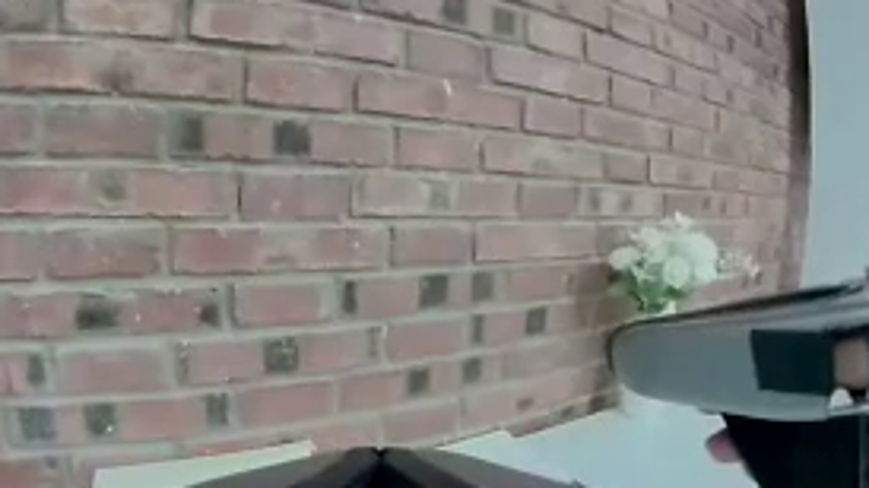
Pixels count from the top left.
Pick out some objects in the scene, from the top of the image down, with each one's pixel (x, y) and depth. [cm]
- white flower bouquet: [661, 264]; 61.6 cm
- white strip: [499, 448]; 62.2 cm

